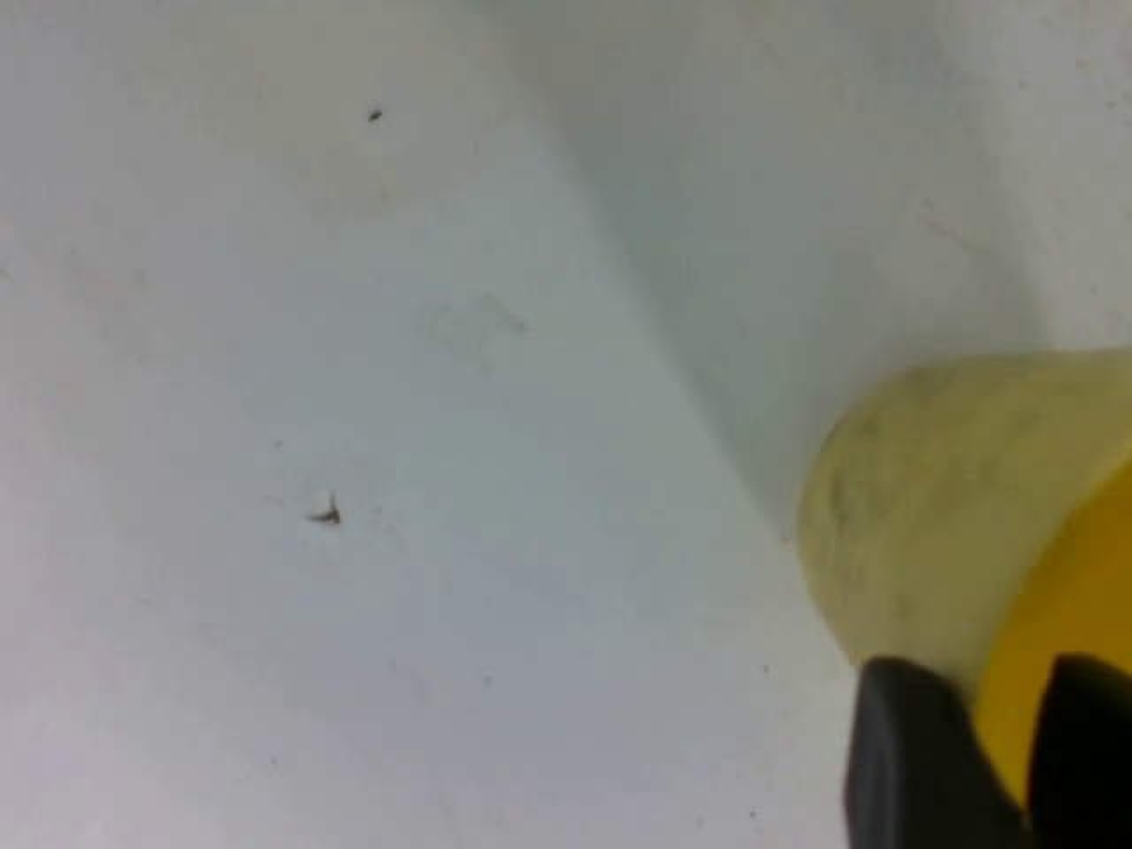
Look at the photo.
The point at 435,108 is 0.000 m above the table.
